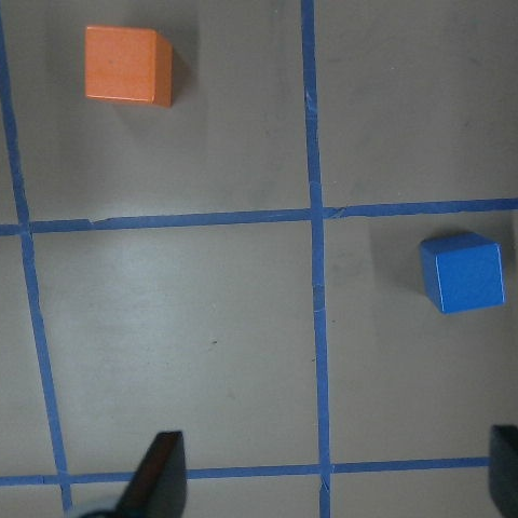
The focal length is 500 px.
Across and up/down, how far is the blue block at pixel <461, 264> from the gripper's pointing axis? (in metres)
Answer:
0.111 m to the right and 0.034 m up
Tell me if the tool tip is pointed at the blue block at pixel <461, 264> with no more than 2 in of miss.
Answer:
no
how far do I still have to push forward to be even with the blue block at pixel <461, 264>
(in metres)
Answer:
approximately 0.219 m
